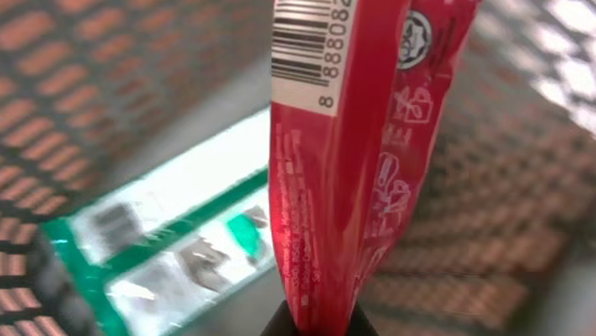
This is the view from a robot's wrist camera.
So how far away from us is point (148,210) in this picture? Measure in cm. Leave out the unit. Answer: 35.9
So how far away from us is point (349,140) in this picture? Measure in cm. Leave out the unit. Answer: 6.4
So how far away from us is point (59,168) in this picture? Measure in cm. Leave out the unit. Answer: 31.5
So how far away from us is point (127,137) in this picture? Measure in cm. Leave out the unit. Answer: 35.2
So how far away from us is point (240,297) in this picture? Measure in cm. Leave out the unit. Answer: 35.4
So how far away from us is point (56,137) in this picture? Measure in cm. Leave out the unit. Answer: 29.0
